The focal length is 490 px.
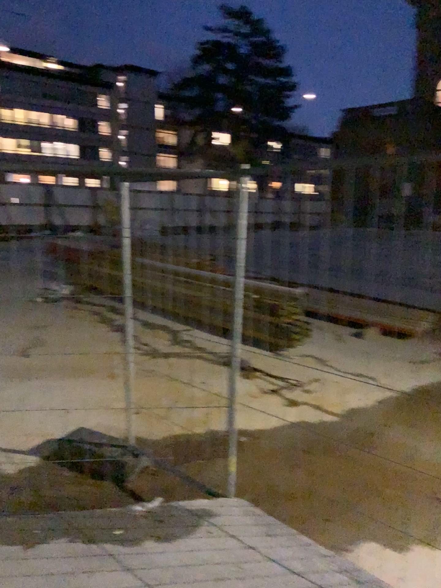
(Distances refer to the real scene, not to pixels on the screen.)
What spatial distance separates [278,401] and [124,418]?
4.51 feet

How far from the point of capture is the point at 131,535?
231 cm

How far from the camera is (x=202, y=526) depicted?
7.74ft

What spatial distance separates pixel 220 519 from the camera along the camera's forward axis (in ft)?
7.89

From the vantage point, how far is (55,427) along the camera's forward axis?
384 cm

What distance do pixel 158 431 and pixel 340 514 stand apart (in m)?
1.55

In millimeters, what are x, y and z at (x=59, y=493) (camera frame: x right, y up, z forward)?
(-917, -1184, 2801)

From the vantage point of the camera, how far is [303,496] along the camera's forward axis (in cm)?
303

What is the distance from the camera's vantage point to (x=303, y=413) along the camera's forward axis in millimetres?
4227

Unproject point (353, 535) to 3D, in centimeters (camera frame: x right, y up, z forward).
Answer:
(73, -136, 267)

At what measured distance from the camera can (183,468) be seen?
3.34 metres

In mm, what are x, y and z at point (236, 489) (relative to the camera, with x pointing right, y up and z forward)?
(109, -1294, 3131)

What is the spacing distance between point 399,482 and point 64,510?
2113 mm

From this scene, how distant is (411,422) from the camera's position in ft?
13.5

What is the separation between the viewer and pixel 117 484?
10.0 feet
